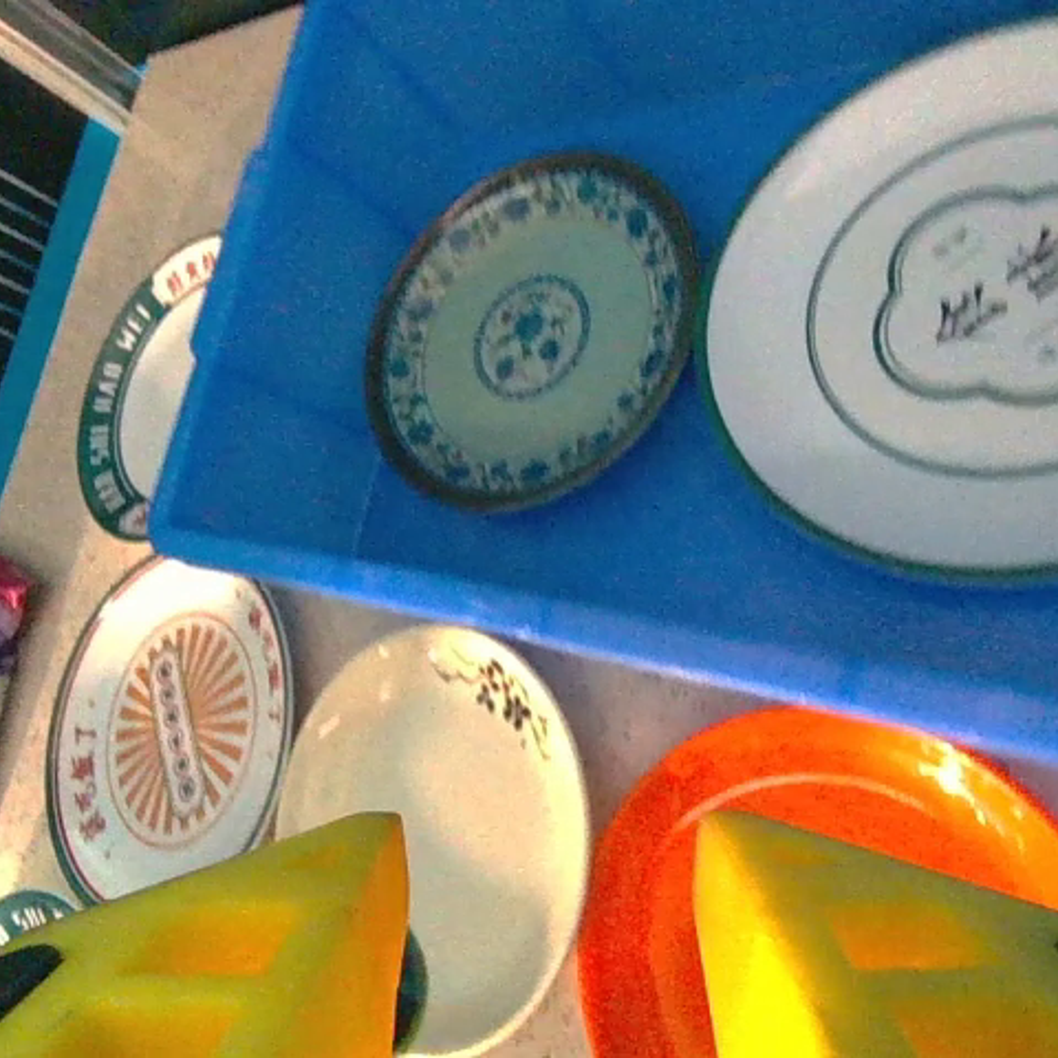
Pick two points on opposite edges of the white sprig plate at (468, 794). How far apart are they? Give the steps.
Physical size ≈ 14.5 cm
Opposite edges: (355, 660), (544, 994)
Size in the image = sqrt((544 - 355)^2 + (994 - 660)^2) = 384 px
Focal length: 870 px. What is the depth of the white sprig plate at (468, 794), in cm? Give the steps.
Depth = focal length * physical size / size in the image = 870 * 14.5 / 384 = 32.9 cm
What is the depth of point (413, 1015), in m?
0.303
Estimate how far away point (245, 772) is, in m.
0.386
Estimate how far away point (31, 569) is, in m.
0.539
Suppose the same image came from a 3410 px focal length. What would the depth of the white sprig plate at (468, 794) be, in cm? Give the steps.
Depth = focal length * physical size / size in the image = 3410 * 14.5 / 384 = 128.8 cm
